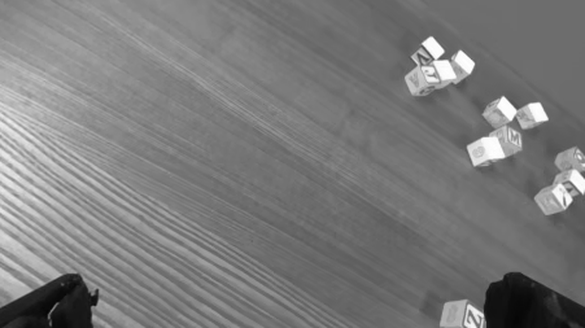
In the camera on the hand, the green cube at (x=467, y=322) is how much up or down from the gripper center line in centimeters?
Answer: down: 25.9 centimetres
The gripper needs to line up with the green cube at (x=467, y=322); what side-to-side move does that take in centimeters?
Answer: right: 16.9 centimetres
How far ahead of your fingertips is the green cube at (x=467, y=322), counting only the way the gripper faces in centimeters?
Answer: about 22.1 centimetres
